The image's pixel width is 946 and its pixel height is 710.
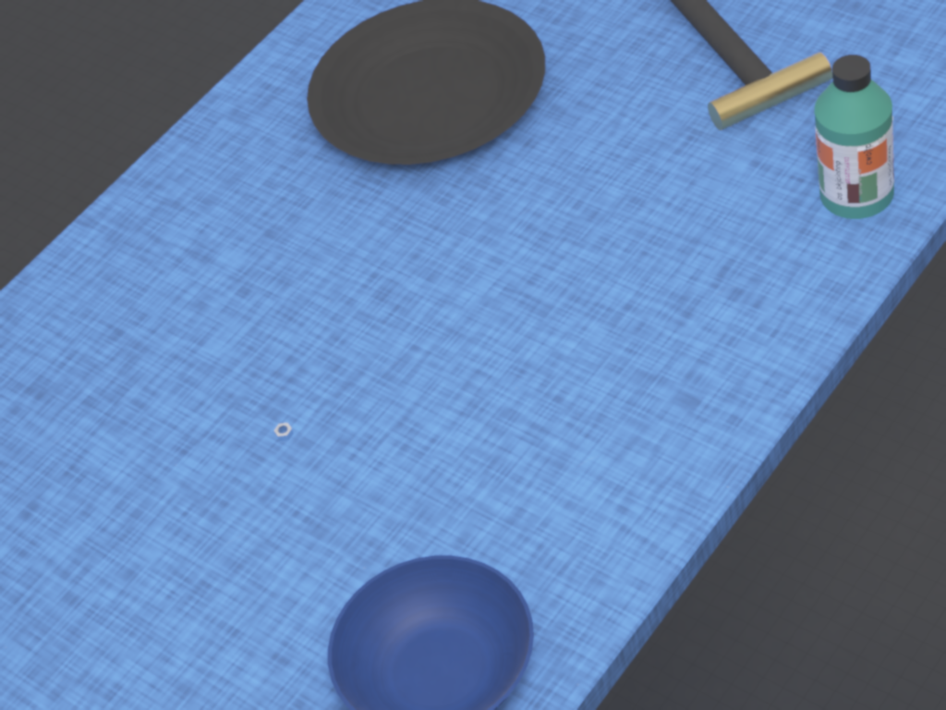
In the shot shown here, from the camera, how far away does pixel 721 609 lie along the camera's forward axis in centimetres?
252.4

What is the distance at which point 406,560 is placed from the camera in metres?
1.53

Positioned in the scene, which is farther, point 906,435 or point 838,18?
point 906,435

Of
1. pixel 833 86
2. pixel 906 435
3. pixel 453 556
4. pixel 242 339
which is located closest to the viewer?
pixel 453 556

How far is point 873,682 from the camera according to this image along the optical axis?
242.2cm

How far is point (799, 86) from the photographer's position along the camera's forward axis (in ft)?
5.80

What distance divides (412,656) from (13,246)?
187.7cm

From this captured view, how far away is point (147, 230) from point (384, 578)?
490mm

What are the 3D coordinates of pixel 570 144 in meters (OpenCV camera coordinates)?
(0.086, -0.186, 1.794)

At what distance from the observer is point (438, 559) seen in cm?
148.2

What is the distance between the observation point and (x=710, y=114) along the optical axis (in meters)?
1.77

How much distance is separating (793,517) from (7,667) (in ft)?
4.29

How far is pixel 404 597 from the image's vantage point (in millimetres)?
1489

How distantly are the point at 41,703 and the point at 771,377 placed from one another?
0.61 m

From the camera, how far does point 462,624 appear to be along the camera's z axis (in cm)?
148.2

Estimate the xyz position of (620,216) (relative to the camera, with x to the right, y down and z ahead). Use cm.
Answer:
(12.6, -11.8, 172.6)

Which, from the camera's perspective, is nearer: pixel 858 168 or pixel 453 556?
pixel 453 556
